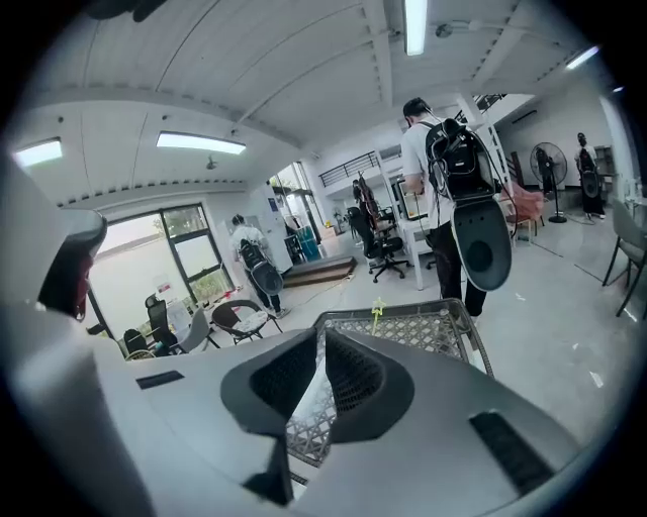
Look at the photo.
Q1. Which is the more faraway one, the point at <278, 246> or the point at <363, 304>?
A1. the point at <278, 246>

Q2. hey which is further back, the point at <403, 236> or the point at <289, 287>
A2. the point at <289, 287>

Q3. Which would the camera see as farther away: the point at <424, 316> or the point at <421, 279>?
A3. the point at <421, 279>

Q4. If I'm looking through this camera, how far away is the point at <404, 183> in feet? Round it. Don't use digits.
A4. five feet

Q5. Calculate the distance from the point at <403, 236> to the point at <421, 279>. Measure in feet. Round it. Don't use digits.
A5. three feet

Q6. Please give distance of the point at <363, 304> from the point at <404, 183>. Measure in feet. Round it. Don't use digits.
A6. five feet

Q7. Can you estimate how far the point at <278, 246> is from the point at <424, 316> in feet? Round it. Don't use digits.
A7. twelve feet

